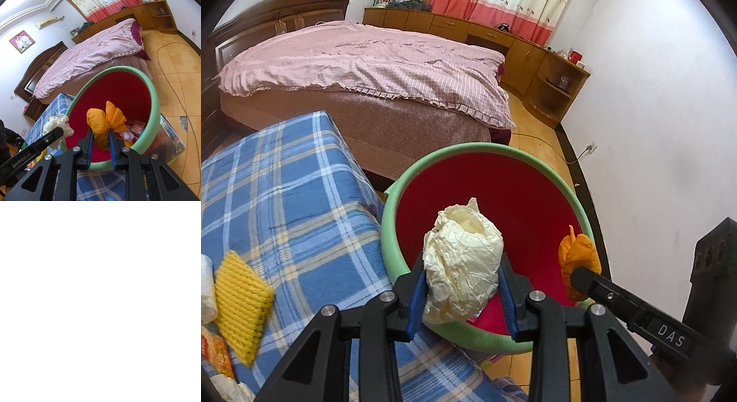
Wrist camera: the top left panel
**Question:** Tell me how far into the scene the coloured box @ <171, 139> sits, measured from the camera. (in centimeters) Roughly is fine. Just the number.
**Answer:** 25

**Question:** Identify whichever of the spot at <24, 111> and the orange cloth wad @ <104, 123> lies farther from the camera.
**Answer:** spot at <24, 111>

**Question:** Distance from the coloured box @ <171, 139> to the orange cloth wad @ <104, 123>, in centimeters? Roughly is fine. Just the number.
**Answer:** 31

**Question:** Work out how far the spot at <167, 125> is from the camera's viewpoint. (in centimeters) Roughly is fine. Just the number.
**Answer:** 30

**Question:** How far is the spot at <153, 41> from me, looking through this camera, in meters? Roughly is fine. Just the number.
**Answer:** 1.30

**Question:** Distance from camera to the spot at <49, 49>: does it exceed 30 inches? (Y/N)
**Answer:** Y

